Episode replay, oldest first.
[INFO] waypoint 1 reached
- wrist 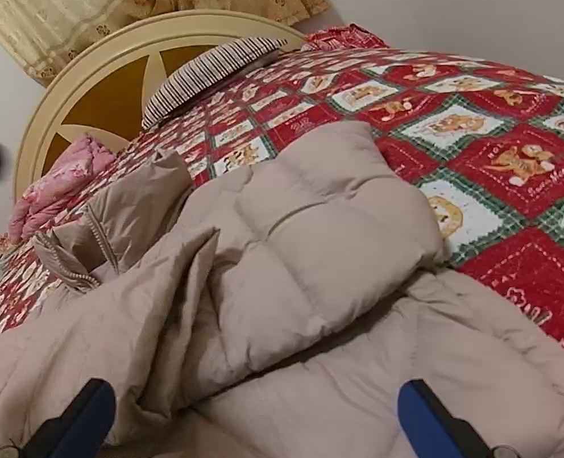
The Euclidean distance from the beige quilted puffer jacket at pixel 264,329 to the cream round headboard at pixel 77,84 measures 1.72 metres.
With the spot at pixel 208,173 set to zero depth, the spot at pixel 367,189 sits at -0.27 metres.
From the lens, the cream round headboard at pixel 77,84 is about 1.36 metres away.
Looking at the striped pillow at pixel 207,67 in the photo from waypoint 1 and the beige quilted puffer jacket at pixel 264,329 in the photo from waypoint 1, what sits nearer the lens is the beige quilted puffer jacket.
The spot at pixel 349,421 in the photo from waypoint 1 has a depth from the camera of 0.10 metres.
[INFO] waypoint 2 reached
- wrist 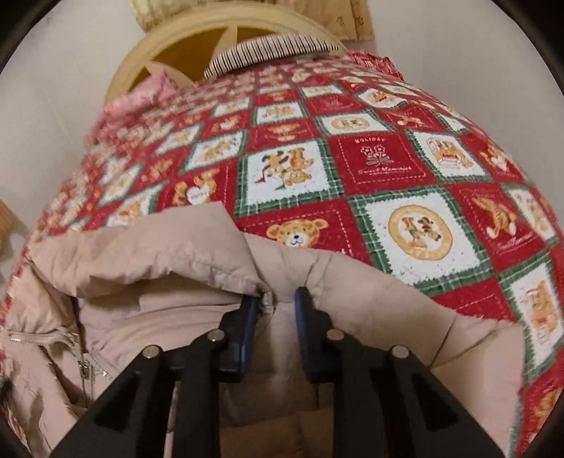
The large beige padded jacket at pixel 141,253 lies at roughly 0.10 metres from the camera.
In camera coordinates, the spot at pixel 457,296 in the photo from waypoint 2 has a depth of 0.09 metres.
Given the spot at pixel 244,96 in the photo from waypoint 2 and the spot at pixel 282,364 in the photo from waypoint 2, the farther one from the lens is the spot at pixel 244,96 in the photo from waypoint 2.
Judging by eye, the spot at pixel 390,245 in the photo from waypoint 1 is 0.14 metres from the camera.
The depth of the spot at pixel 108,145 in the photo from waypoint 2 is 0.59 metres.
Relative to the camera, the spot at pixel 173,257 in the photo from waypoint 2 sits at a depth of 0.10 metres.
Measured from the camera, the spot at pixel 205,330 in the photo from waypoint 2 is 0.10 metres away.
